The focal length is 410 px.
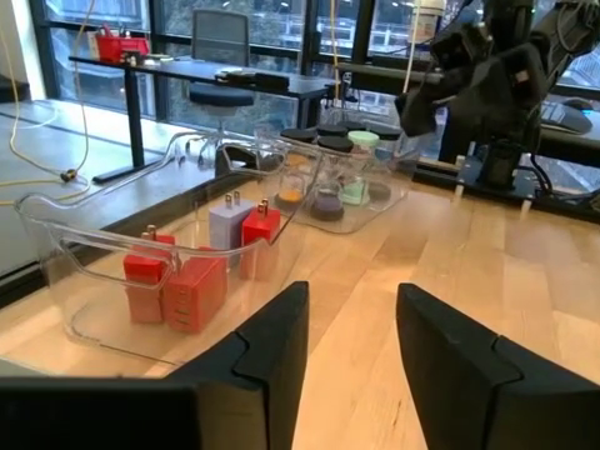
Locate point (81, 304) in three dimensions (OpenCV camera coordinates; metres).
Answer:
(-0.183, 0.067, 0.343)

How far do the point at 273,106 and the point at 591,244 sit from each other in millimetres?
3193

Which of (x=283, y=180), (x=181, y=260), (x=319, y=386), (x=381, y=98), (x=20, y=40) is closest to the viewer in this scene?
(x=319, y=386)

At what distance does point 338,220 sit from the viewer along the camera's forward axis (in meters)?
0.544

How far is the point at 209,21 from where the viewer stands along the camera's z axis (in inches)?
135.97

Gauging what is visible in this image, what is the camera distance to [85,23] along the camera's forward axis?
4.145 meters

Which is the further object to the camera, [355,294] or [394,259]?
[394,259]

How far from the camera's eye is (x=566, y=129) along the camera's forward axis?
3.043 feet

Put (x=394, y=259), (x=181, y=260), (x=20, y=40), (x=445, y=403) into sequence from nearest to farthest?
(x=445, y=403) < (x=181, y=260) < (x=394, y=259) < (x=20, y=40)

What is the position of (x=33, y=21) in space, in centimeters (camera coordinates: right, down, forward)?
(-287.5, -218.9, 443.7)

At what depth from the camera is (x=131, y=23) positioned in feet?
13.417

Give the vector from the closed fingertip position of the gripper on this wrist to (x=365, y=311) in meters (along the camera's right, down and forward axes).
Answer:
(0.047, 0.060, 0.261)

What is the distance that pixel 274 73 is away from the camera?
225.1 centimetres

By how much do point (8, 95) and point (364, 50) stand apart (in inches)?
191.94

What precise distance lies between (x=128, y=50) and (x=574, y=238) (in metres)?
2.630

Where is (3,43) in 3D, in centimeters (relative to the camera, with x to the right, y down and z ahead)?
(-316.9, -194.2, 440.6)

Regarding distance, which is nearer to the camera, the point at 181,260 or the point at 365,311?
the point at 181,260

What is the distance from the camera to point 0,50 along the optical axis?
442.4 cm

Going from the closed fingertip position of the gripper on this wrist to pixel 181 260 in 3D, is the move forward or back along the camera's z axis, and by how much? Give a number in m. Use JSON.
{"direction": "forward", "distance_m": 0.215}

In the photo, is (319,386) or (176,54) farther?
(176,54)

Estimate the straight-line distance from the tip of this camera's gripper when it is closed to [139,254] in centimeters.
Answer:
24.4

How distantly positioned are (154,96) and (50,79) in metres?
1.416

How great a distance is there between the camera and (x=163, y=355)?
0.302m

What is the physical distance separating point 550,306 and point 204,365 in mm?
438

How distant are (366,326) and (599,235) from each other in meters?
0.457

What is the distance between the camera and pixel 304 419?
26.2 cm

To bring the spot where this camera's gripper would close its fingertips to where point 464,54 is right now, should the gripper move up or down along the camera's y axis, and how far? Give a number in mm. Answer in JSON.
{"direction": "up", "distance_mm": 227}
